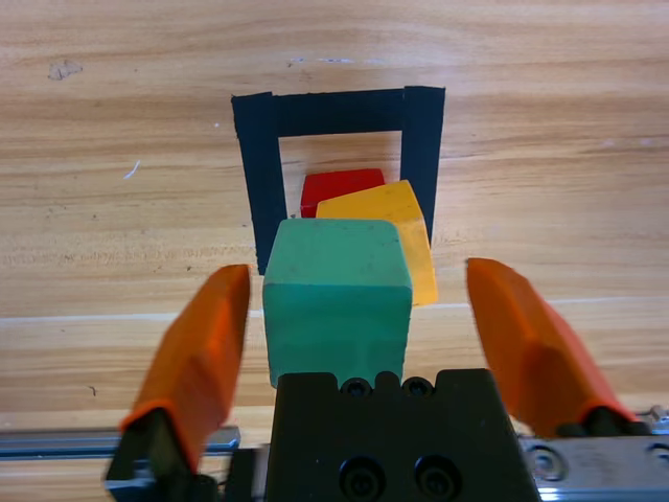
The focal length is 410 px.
What is the distance between the camera and the spot at x=276, y=135? Tell me briefly.
Depth: 20.7 cm.
The green cube at pixel x=336, y=298 or the spot at x=379, y=452: which one is nearer the camera? Tell me briefly.
The spot at x=379, y=452, by the look of it.
How far away does the spot at x=475, y=144 sit from the point where this was shot? Answer in a sentence.
That's 20.9 cm.
Estimate how far the green cube at pixel x=336, y=298 lies from the spot at x=379, y=452 in the physical scene. Tell me briefly.
approx 4.9 cm
